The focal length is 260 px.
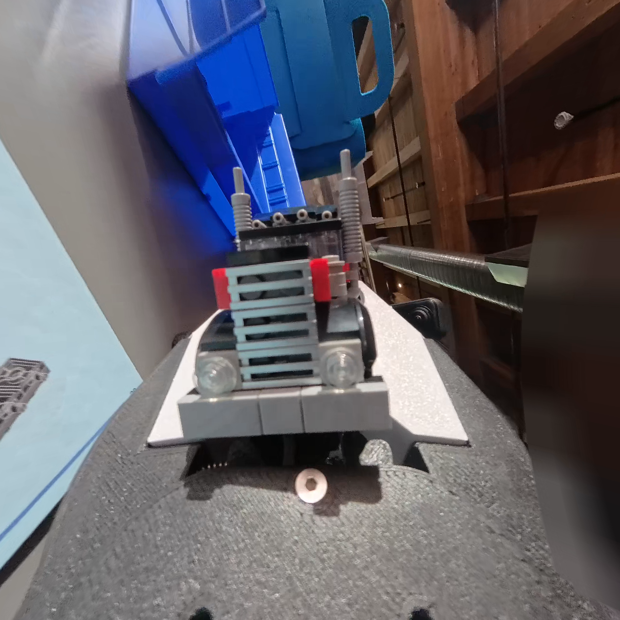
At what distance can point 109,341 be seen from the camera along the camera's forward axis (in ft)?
0.35

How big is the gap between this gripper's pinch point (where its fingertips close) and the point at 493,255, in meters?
2.61

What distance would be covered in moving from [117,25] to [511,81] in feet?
11.83

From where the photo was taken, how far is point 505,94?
2740mm

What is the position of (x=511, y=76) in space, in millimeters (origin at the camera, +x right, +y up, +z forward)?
(1867, 2166, 2408)

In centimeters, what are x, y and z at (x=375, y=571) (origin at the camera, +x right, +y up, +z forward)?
(1.0, -4.1, 4.0)

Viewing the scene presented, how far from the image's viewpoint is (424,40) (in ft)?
10.12

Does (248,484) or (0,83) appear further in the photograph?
(0,83)

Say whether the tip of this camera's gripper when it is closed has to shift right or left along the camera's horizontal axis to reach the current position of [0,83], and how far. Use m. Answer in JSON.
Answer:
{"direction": "left", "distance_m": 0.109}

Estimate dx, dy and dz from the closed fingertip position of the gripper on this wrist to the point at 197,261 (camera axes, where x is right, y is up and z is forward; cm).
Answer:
(-9.3, 2.4, 6.2)

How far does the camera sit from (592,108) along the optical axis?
7.010 ft

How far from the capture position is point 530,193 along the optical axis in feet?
8.41

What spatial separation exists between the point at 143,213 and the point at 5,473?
13.6cm

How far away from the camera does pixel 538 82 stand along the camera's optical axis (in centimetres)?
249.1

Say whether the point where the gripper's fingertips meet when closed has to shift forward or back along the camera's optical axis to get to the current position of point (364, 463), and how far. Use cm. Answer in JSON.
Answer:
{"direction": "back", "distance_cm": 9.5}

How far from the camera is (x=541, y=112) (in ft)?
8.35

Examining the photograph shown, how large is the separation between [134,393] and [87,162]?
11.9cm

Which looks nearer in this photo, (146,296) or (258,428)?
(258,428)

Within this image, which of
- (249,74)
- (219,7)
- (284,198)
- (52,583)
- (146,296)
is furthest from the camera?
(249,74)

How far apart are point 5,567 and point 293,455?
0.241ft

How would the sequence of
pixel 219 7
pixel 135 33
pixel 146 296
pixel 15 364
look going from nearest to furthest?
1. pixel 15 364
2. pixel 146 296
3. pixel 219 7
4. pixel 135 33

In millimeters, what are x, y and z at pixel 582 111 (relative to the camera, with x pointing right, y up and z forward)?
(2309, 1680, 2203)

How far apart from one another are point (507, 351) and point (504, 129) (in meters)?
3.07

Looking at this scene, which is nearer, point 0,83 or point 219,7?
point 0,83

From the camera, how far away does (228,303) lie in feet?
0.22

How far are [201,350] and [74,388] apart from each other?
0.205ft

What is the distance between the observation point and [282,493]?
0.162 ft
